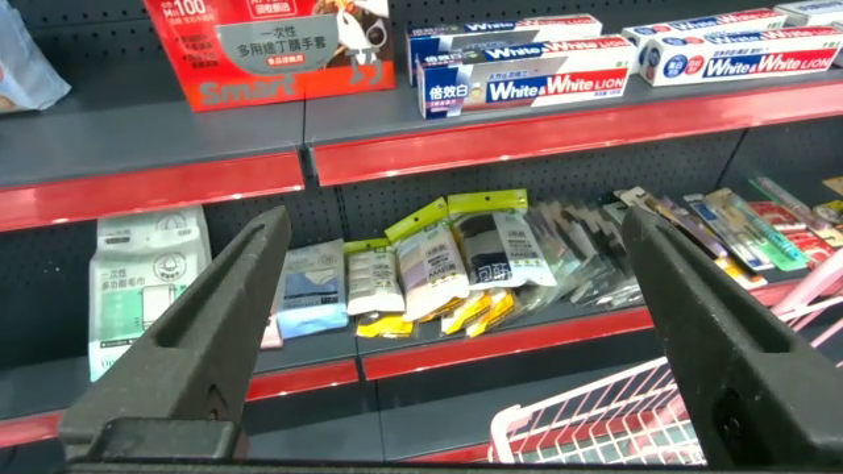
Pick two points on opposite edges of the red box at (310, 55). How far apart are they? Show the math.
Real span ≈ 23.6 cm
Edges: (167, 55), (391, 55)
Apparent span = 391 − 167 = 224 px
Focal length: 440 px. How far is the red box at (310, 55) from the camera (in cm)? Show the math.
Distance from the camera = focal length × real span / apparent span = 440 × 23.6 / 224 = 46.4 cm
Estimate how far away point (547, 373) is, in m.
1.10
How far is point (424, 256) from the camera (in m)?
0.80
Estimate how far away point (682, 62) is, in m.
0.48
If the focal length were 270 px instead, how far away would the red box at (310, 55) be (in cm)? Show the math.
Distance from the camera = focal length × real span / apparent span = 270 × 23.6 / 224 = 28.4 cm
